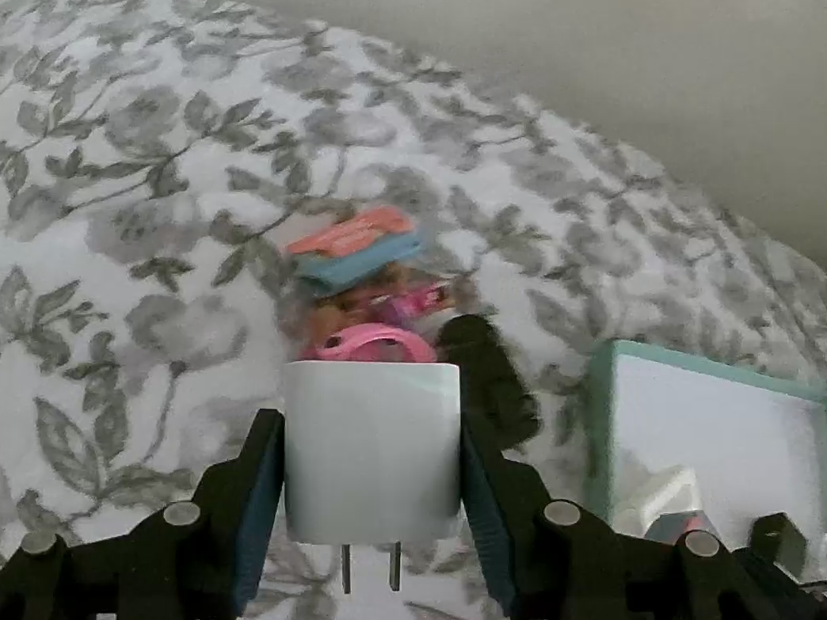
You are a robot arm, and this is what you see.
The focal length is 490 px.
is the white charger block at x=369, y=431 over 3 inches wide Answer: no
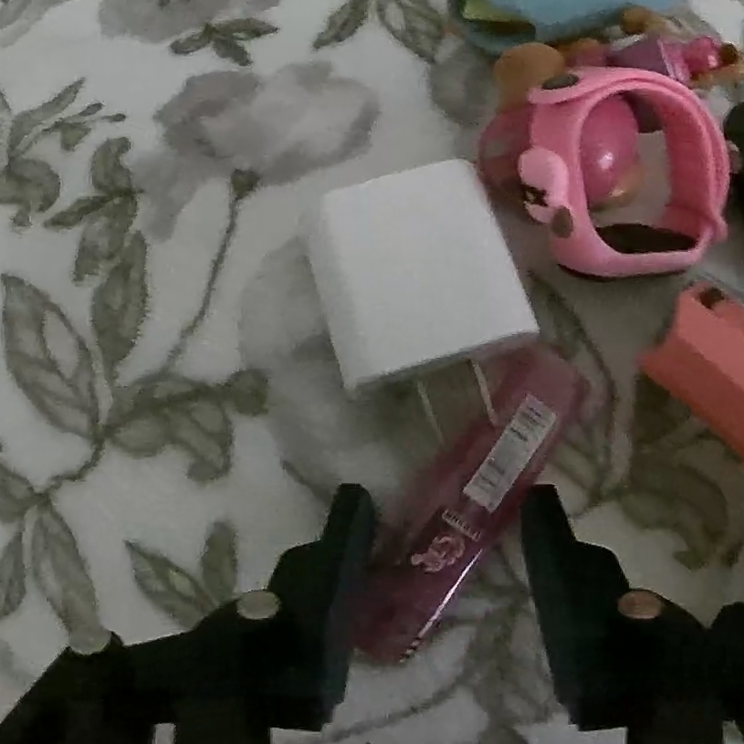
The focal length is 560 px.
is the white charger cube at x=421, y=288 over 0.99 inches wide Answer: yes
